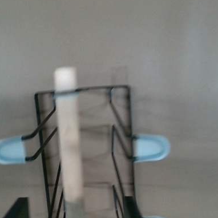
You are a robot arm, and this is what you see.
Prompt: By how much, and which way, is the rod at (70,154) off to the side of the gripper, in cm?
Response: Estimate: 0.3 cm left.

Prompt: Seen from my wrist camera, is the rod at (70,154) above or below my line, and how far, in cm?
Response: Looks like 4.1 cm up.

